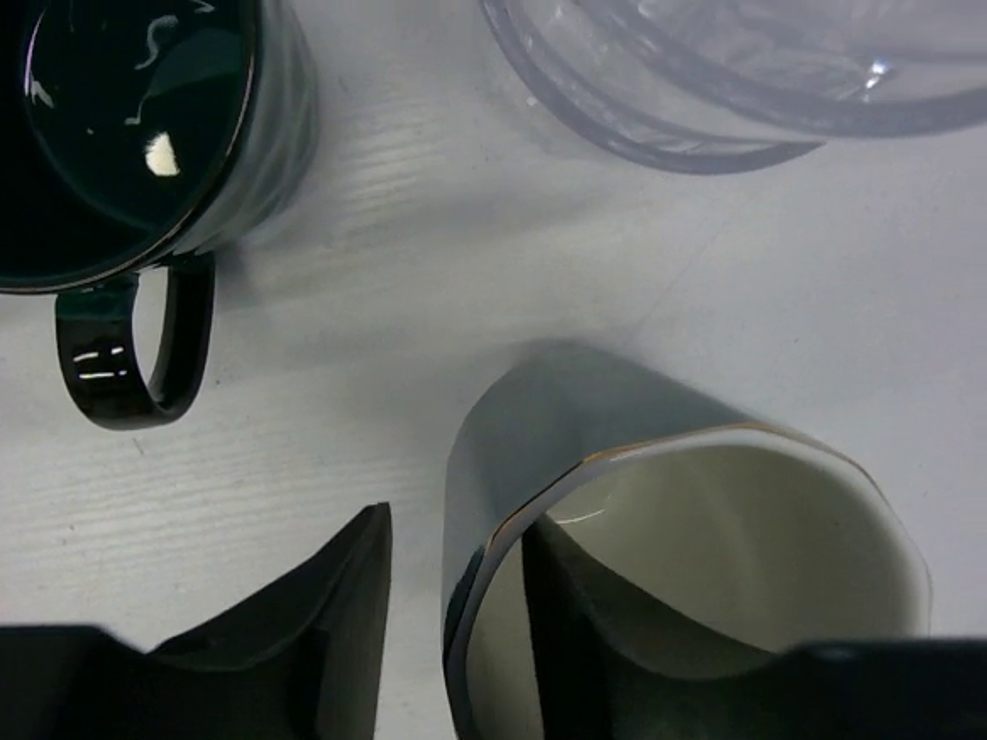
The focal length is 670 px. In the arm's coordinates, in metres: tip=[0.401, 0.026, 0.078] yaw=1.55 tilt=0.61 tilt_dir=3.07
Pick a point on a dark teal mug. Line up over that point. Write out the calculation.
Dark teal mug: at (97, 143)
Spot straight below the gripper: (448, 418)
Error right in the picture ≈ -0.093 m
Error up in the picture ≈ 0.081 m
Picture right, in the arm's axes = (cos(yaw), sin(yaw)) = (cos(1.55), sin(1.55)) = (0.021, 1.000)
Picture up, in the arm's axes = (-sin(yaw), cos(yaw)) = (-1.000, 0.021)
Move = error right × picture right + error up × picture up = -0.093 × (0.021, 1.000) + 0.081 × (-1.000, 0.021) = (-0.083, -0.091) m
Goal = tip + move = (0.401, 0.026) + (-0.083, -0.091) = (0.318, -0.065) m
Distance to move = √((-0.083)² + (-0.091)²) = 0.123 m
Lined up before the move (within 0.02 m)? 0.123 ≥ 0.02, so no
